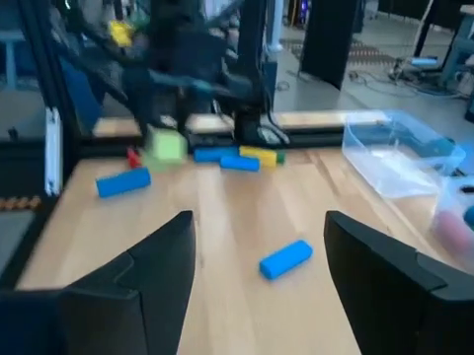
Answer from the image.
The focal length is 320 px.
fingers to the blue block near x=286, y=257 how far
33.6cm

